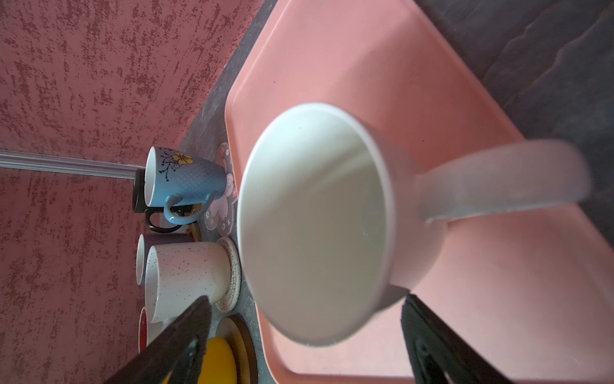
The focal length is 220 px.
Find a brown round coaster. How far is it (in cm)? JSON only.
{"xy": [233, 331], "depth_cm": 29.4}
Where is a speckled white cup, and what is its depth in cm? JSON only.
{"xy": [188, 268], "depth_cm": 27.7}
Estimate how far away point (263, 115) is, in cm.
29.5
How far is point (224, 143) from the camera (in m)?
0.386
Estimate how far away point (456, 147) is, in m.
0.131
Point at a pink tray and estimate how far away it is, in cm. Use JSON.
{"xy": [519, 283], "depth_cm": 10.8}
